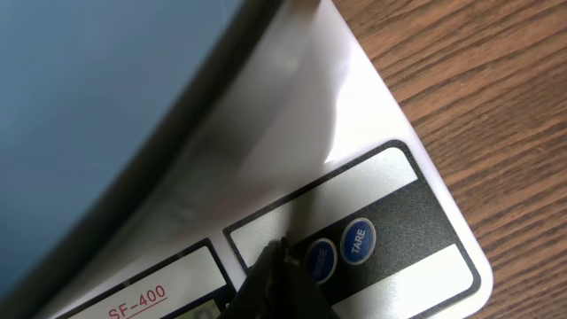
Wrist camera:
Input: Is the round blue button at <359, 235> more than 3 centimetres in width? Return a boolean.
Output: false
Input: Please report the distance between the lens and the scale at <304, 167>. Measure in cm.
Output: 10.0 centimetres
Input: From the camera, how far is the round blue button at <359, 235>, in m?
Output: 0.096 metres
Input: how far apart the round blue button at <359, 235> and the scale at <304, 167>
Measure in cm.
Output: 2.9 centimetres
